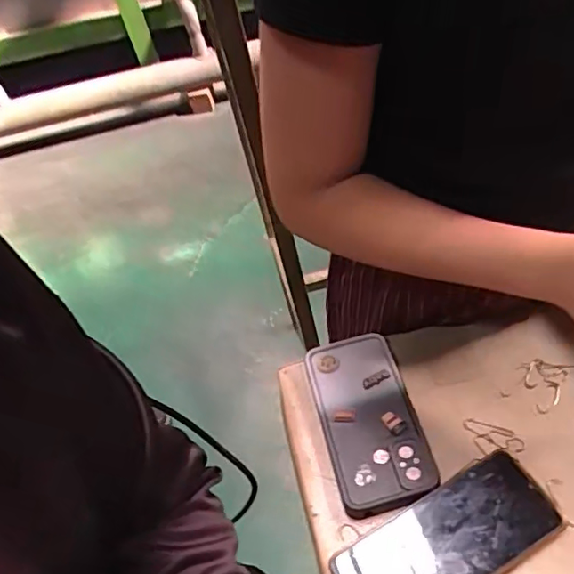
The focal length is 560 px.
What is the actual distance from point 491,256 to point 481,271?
15mm

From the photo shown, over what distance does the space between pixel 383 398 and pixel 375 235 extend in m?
0.148

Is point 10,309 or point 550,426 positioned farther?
point 550,426

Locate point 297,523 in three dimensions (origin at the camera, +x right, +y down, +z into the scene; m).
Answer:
(0.025, 0.517, 1.168)

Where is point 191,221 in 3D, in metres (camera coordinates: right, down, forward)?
(-0.294, -0.201, 1.988)

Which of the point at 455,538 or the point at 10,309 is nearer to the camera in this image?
the point at 10,309

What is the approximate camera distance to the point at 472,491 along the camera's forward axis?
396 mm

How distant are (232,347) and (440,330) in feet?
3.823

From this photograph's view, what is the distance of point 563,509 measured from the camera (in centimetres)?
38.3

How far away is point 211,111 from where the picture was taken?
2.333 metres

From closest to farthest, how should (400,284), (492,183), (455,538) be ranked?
(455,538), (492,183), (400,284)

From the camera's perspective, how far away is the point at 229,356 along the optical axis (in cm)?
163.5

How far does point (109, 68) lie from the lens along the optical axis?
8.048 feet

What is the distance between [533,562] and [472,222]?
0.829 feet

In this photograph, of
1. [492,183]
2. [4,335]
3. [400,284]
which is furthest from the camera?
[400,284]

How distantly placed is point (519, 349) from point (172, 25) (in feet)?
7.101

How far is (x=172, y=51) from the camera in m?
2.354

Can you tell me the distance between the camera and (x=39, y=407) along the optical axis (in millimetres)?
207

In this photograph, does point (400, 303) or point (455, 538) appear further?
point (400, 303)

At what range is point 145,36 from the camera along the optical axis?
94.05 inches

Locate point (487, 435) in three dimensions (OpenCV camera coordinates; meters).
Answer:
(0.171, 0.126, 0.442)

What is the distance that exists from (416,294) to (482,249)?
0.120 metres

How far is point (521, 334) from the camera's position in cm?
50.8
